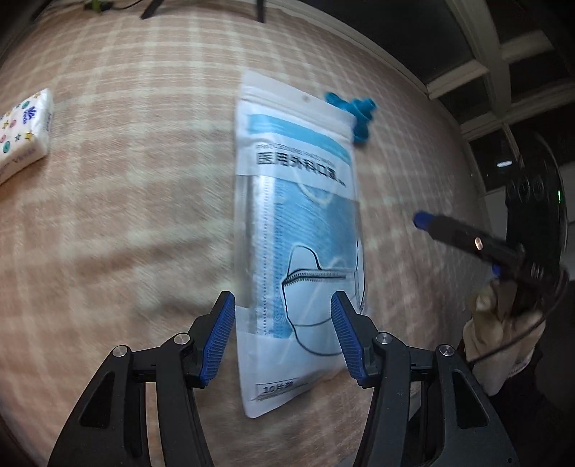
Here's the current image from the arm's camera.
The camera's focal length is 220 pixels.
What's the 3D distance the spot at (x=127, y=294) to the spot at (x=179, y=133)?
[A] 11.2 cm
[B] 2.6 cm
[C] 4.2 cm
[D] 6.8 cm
[A]
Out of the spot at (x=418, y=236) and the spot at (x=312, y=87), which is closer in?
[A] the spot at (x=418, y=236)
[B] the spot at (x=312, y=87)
[B]
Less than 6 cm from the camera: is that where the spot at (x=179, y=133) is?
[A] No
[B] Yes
[A]
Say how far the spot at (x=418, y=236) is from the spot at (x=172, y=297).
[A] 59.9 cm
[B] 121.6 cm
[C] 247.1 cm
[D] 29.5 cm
[D]
